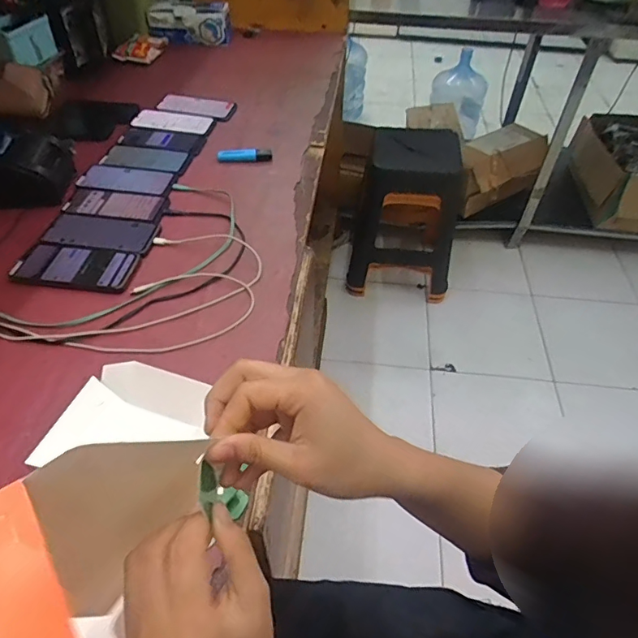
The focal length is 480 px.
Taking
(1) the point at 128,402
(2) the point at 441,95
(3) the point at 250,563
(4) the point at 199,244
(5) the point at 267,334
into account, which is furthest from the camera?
(2) the point at 441,95

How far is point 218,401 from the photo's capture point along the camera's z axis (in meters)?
0.285

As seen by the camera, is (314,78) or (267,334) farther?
(314,78)

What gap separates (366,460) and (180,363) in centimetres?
37.1

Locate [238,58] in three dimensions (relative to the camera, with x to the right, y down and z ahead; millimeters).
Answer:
(-226, -728, 1335)

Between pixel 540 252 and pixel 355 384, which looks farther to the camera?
pixel 540 252

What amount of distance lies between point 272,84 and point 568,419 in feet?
4.672

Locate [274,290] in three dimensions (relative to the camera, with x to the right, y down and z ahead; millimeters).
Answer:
(-64, -41, 687)

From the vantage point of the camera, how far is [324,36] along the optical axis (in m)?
1.417

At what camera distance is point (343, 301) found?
1865 mm

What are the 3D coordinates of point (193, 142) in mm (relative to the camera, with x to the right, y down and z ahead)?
(-257, -362, 978)

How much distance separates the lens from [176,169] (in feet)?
2.978

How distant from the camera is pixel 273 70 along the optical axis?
130.3 centimetres

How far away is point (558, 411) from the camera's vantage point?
1646 millimetres

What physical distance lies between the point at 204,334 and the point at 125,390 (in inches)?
5.40

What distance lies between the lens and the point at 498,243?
2.116 metres

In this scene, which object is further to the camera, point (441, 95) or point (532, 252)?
point (441, 95)

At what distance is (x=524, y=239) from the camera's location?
213.5 centimetres

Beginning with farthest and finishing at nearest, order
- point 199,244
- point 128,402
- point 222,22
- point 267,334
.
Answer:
point 222,22 > point 199,244 > point 267,334 > point 128,402

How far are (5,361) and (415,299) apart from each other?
1.515 metres

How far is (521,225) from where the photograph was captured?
2.083 meters

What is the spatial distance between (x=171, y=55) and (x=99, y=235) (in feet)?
2.504

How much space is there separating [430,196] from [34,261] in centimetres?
120.1
